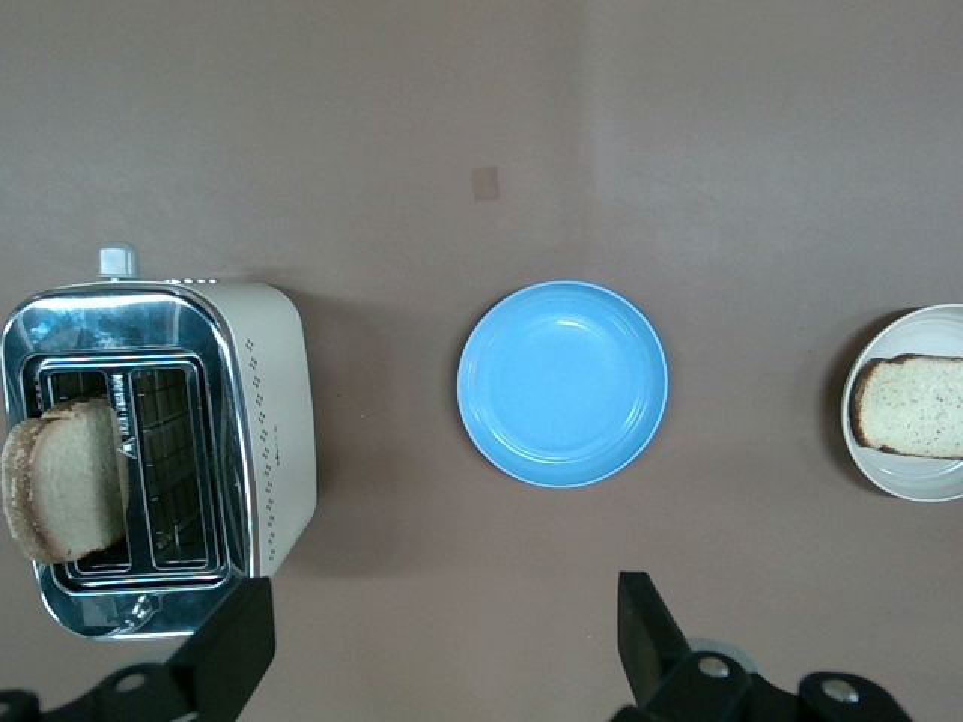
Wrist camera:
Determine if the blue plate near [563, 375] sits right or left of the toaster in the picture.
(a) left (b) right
b
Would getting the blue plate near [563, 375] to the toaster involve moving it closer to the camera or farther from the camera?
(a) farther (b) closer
b
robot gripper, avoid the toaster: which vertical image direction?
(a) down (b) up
a
